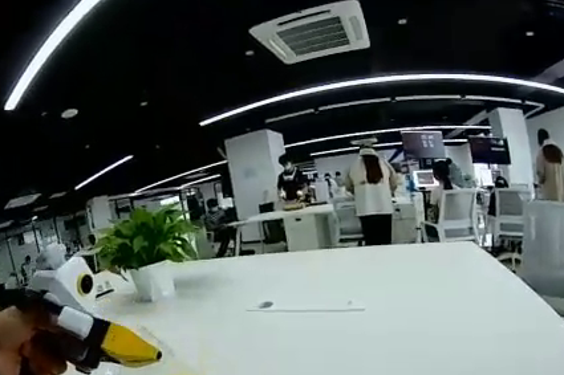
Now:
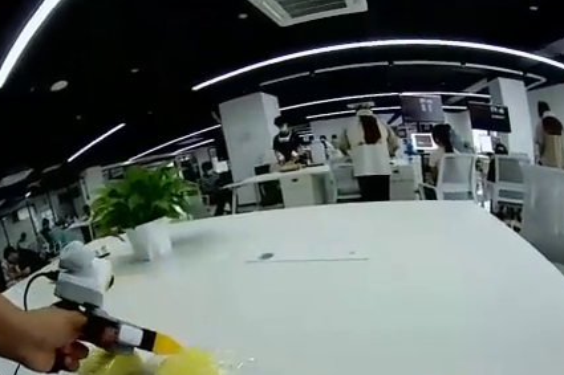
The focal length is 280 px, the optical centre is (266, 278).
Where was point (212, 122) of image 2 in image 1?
[218, 158]
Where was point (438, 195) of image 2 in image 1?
[439, 232]
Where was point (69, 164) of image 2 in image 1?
[76, 192]
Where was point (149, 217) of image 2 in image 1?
[152, 260]
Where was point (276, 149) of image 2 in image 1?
[280, 187]
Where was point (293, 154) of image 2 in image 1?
[298, 193]
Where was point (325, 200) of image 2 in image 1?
[328, 240]
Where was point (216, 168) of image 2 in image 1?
[222, 204]
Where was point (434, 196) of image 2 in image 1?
[436, 234]
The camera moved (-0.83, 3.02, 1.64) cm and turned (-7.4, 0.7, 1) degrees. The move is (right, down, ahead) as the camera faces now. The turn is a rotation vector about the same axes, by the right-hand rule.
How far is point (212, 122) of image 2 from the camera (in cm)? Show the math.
Match in image 1: (218, 158)
Lens distortion: too large to triangulate
Depth ≈ 546.0 cm
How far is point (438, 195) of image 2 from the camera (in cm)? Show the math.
Match in image 1: (439, 232)
Lens distortion: too large to triangulate
Depth ≈ 213.8 cm
